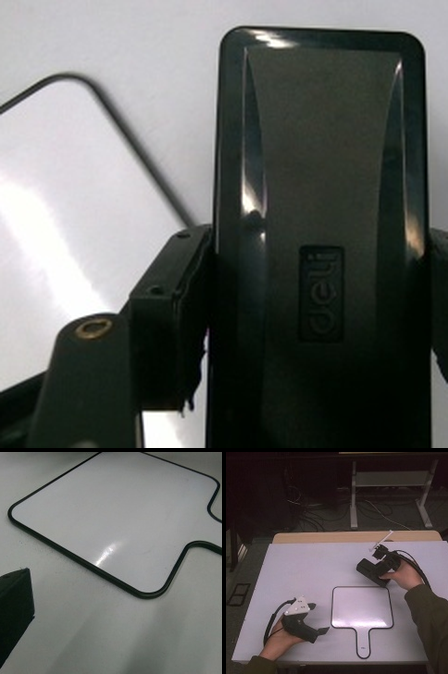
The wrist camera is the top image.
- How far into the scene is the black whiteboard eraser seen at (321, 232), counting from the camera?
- 7.7 cm.
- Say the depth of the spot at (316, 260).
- Close to 7.6 cm.
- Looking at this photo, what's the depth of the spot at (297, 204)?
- 7.8 cm, roughly.
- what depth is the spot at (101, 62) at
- 19.8 cm or so.
